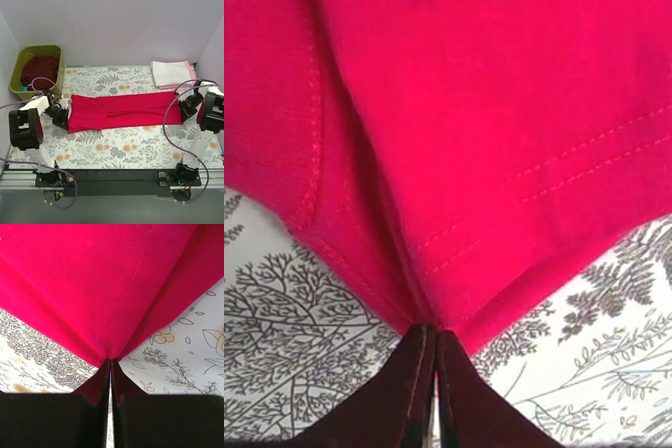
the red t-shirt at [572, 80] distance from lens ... 14.5 cm
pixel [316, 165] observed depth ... 12.3 cm
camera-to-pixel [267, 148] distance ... 11.8 cm
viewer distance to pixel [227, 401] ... 15.4 cm
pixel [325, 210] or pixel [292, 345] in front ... pixel [325, 210]
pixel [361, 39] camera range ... 11.7 cm
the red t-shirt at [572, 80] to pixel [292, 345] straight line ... 9.6 cm
